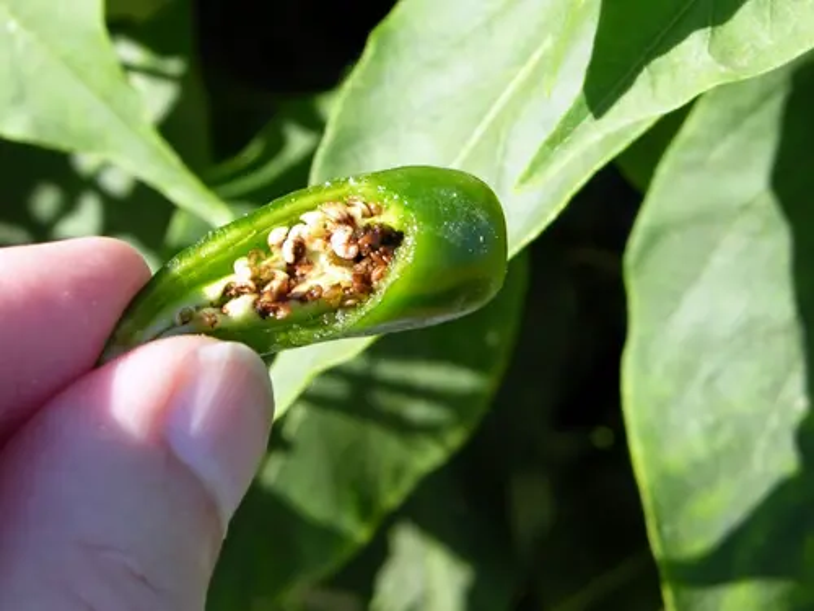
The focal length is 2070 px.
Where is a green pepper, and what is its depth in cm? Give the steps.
Position in the image: (332, 264)
Opposite edges: (114, 329), (505, 225)
Span in pixels = √((505 - 114)² + (329 - 225)²) = 405 px
True span ≈ 3.9 cm
Depth = focal length × true span / span in pixels = 2070 × 3.9 / 405 = 19.9 cm
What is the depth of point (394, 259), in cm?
19.7
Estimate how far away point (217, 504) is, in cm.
20.4
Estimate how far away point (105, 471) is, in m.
0.19
